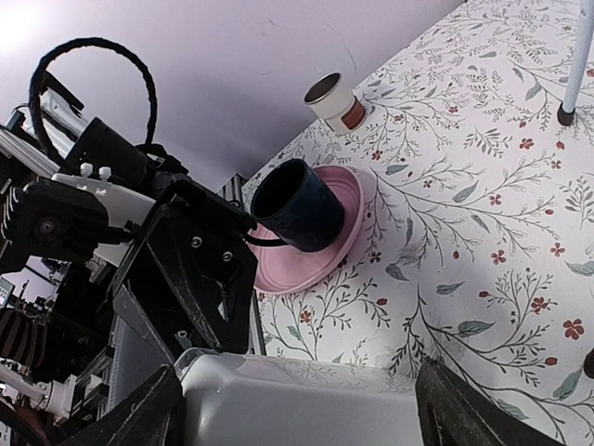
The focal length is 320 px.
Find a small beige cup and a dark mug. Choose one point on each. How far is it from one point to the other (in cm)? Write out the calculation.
Small beige cup: pixel (332, 101), depth ≈ 45.7 cm
Dark mug: pixel (293, 203), depth ≈ 33.2 cm
Gap in the image plane ≈ 17.3 cm
Depth gap = 45.7 - 33.2 = 12.5 cm
Total distance = sqrt(gap in the image plane^2 + depth gap^2) = sqrt(17.3^2 + 12.5^2) = 21.3 cm
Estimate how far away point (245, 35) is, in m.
0.557
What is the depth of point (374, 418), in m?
0.114
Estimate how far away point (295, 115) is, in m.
0.685
